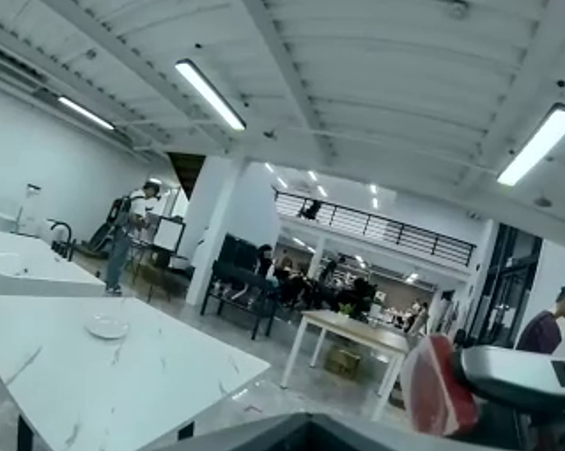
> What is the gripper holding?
A red and white piece, like meat
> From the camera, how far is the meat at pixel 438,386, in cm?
13 centimeters.
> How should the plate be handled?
Grip it gently by the rim
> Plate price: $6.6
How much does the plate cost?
The plate costs $6.6.
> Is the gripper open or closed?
It looks closed on an item.
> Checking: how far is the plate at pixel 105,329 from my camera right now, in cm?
68 centimeters.
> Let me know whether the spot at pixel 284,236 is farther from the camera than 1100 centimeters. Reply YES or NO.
NO.
